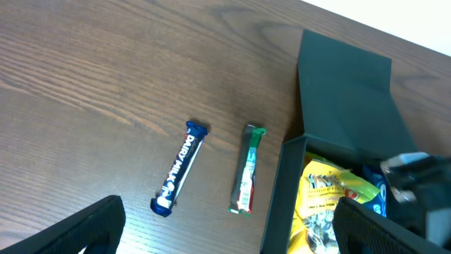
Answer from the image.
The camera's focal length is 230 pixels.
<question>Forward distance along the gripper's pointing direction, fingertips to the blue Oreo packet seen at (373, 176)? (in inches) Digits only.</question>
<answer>8.9</answer>
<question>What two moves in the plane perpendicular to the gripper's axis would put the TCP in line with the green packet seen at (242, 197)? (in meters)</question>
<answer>right: 0.022, then down: 0.172</answer>
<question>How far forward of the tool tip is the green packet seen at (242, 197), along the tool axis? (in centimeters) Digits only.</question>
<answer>19.1</answer>
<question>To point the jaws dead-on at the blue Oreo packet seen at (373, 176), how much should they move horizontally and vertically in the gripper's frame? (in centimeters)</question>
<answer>right: 23.8, then down: 16.1</answer>
